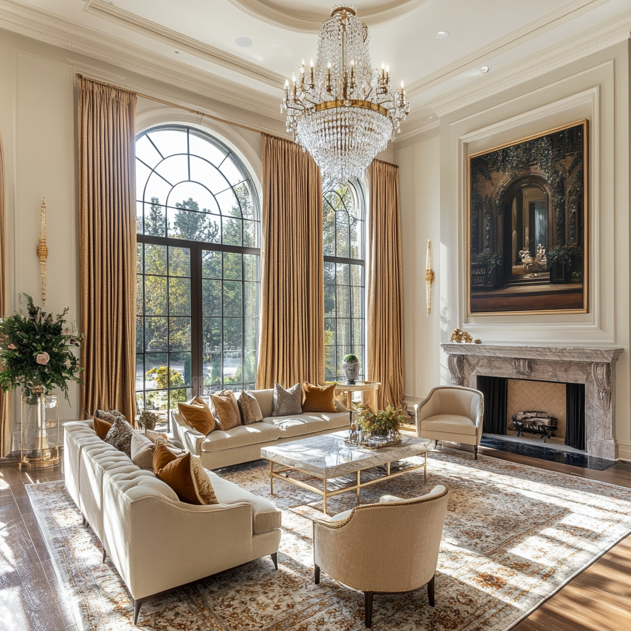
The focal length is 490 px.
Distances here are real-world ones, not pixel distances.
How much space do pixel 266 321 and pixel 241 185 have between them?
82.6 inches

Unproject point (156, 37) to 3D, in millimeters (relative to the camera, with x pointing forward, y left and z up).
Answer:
(5770, 1871, 3280)

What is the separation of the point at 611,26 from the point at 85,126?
6212 millimetres

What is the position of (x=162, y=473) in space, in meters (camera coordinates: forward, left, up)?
(2.91, 0.91, -0.94)

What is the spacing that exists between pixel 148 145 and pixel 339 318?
160 inches

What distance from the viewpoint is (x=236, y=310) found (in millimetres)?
7242

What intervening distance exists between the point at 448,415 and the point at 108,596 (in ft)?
14.9

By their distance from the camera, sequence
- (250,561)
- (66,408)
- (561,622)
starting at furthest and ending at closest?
(66,408), (250,561), (561,622)

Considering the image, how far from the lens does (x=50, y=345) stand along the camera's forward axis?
512cm

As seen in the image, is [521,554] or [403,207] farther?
[403,207]

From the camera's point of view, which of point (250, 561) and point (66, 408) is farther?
point (66, 408)

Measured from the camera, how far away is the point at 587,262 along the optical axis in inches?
235

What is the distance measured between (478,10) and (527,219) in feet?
8.60

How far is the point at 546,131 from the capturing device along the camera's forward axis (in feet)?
21.1

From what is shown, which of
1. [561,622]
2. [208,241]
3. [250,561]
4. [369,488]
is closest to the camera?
[561,622]

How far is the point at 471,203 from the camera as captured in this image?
7.34m

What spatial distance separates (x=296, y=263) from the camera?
7.59 meters

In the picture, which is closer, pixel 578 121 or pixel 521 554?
pixel 521 554

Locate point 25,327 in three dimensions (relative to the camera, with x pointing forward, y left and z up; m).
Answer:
(5.05, 2.99, -0.12)

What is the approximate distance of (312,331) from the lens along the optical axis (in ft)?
25.5

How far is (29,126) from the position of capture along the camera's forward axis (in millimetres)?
5492

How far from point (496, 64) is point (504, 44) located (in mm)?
456

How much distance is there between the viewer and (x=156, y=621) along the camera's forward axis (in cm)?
262
